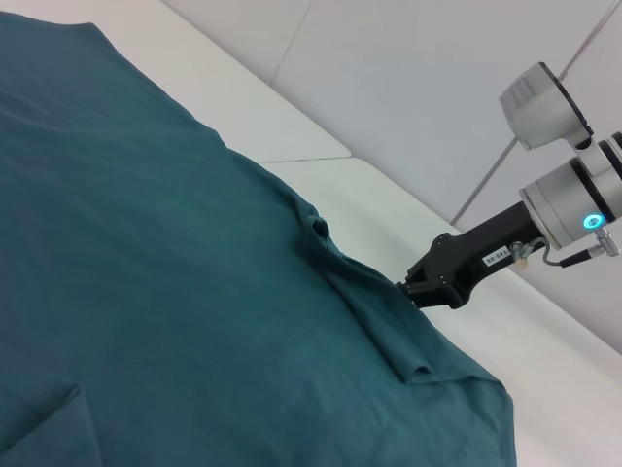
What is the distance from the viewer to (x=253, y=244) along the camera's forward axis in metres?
0.520

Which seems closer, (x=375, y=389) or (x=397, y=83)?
(x=375, y=389)

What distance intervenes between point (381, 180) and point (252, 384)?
56.1cm

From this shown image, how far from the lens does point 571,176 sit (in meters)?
0.464

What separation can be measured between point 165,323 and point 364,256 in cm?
29.5

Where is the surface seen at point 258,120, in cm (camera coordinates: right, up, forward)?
(-6.5, 16.3, 82.5)

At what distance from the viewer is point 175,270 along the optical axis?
42.9 cm

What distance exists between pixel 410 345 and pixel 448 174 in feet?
1.398

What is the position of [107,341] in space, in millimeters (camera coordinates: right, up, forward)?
(-112, -60, 340)

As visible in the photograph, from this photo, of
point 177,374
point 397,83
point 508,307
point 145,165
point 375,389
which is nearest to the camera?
point 177,374

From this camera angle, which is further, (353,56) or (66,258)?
(353,56)

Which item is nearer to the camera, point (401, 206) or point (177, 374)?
point (177, 374)

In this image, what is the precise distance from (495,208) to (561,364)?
0.260 metres

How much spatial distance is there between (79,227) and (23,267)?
0.065 m

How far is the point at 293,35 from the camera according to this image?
3.173 feet

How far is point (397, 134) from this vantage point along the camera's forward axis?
35.46 inches

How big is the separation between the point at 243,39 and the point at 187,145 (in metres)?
0.467

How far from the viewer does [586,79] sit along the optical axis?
0.754 metres

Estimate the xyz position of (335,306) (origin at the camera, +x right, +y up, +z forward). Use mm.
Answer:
(27, -60, 502)

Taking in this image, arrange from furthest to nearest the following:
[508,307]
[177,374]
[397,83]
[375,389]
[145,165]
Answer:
[397,83] > [508,307] > [145,165] > [375,389] > [177,374]

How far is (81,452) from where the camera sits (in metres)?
0.264

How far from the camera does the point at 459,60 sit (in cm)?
83.2

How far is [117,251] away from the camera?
0.414 m
